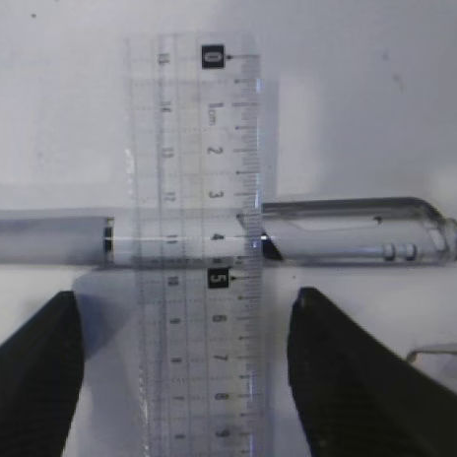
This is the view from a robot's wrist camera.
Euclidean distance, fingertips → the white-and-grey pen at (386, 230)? 5.2 centimeters.
